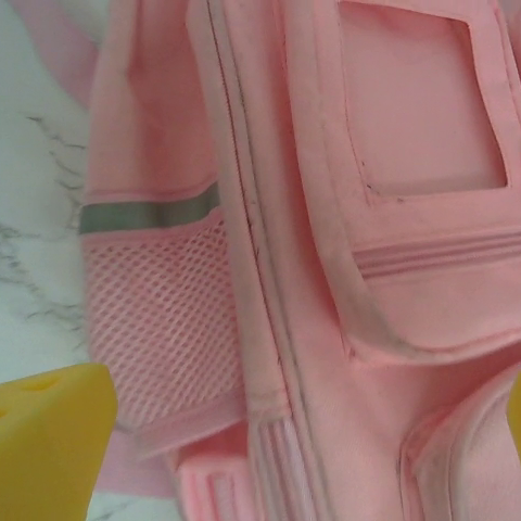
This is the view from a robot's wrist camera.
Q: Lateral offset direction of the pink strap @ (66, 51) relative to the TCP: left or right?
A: left
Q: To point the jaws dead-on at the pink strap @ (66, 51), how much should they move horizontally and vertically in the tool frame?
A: left 11.7 cm; up 6.2 cm
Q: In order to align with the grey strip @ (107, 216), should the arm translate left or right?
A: left
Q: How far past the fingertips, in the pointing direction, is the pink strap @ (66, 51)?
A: 14.9 cm
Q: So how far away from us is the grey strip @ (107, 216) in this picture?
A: 14.1 cm
